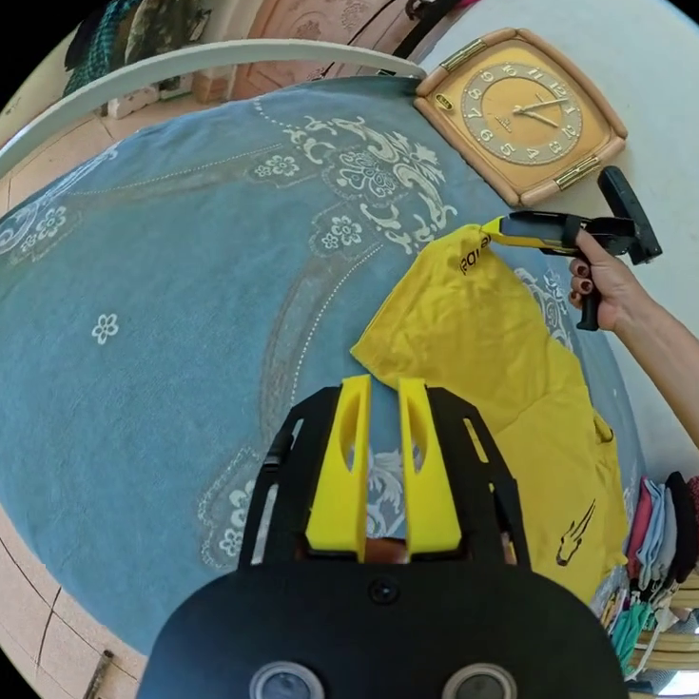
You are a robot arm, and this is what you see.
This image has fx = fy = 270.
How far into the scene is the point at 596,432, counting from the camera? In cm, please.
40.3
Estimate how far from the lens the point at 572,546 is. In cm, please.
29.3
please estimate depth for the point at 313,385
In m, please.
0.221
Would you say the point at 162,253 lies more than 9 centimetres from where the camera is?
yes
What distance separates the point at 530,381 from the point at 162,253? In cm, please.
46.8
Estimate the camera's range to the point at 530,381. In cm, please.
33.3
